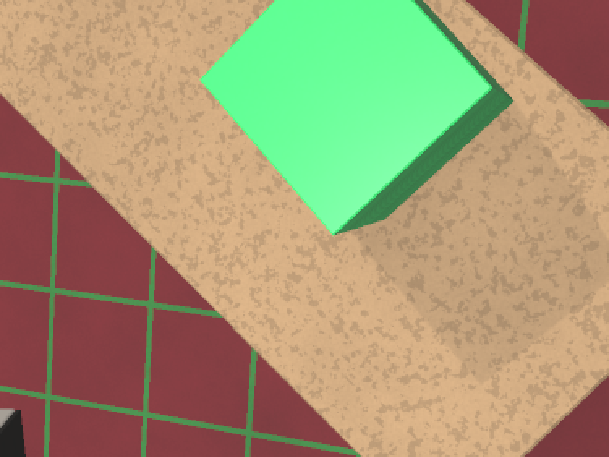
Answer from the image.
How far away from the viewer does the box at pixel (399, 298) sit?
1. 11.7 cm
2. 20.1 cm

2

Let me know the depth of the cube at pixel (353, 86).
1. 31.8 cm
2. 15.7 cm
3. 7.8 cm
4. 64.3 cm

2

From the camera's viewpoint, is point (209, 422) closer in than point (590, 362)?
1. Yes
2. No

2

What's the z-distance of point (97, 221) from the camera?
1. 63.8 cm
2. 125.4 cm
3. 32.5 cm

3

